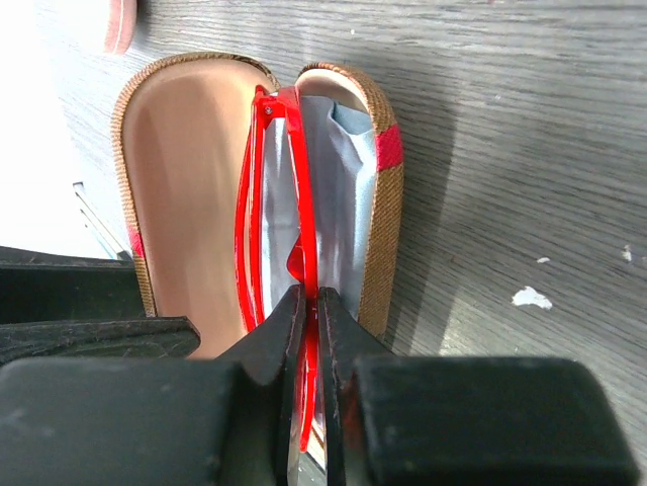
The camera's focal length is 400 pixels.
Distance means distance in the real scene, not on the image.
how far point (258, 210) from point (107, 72)
Use a full sentence.

A string stretched from point (258, 210) to point (107, 72) would measure 0.276 meters.

need distance point (587, 116) to point (616, 335)
Use a full sentence.

A string stretched from point (587, 116) to point (616, 335) would measure 0.053 meters.

Is it point (644, 211) or point (144, 246) that's farther from the camera? Use a full sentence.

Between point (144, 246) and point (644, 211), the one that lies farther from the camera is point (144, 246).

Need depth of point (616, 335) from the camera. Use a full sentence.

In this image, the depth of point (616, 335) is roughly 0.096 meters.

Work out how far point (644, 211) is from point (144, 246). Use a full sentence.

Point (144, 246) lies at a distance from point (644, 211) of about 0.133 meters.

